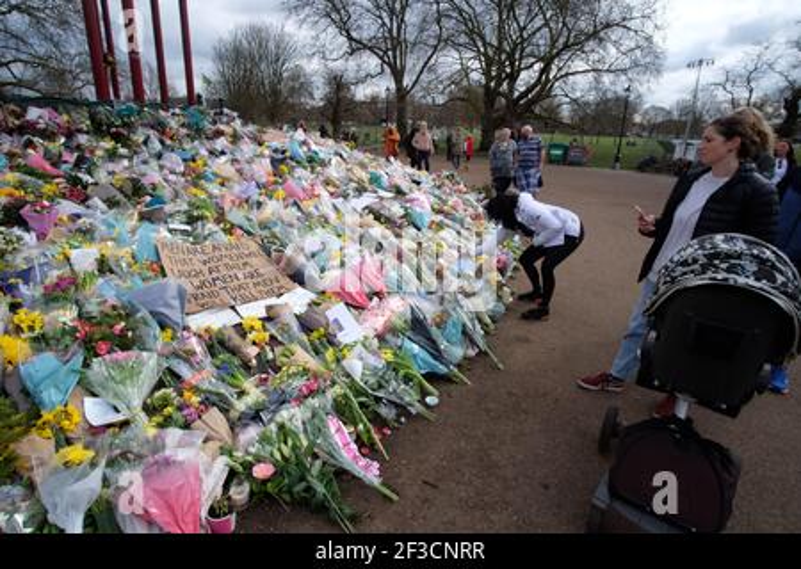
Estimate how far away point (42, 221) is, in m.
3.590
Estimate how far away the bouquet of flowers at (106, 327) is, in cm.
259.6
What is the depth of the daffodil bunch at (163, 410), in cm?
241.0
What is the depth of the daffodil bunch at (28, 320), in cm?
249.8
